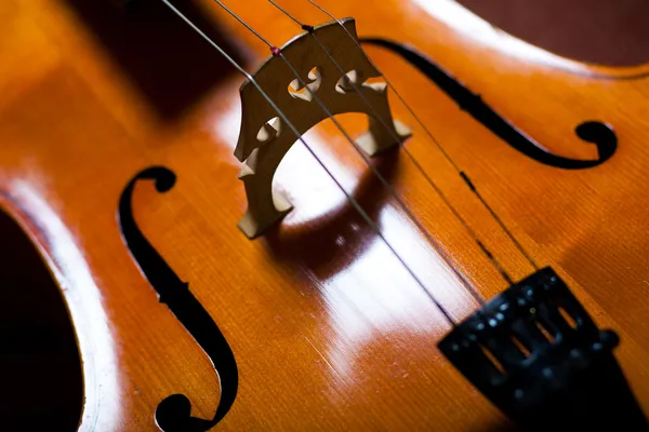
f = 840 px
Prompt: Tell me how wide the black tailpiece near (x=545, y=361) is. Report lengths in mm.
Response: 58 mm

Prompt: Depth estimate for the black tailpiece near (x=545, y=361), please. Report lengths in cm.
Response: 37.0 cm

